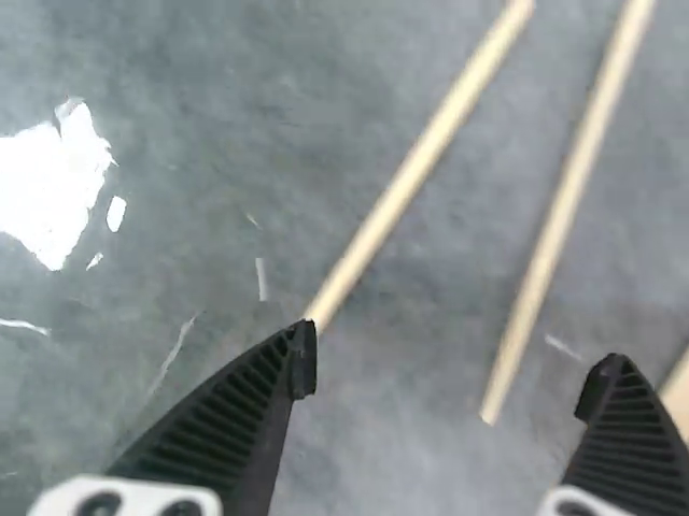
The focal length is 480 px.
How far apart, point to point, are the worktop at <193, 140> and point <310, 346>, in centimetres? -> 6.8 cm
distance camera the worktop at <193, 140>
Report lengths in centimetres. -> 13.9 cm
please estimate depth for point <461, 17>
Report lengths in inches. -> 5.4 in
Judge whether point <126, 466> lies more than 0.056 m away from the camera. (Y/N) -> Y
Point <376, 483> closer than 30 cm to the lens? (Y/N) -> Y
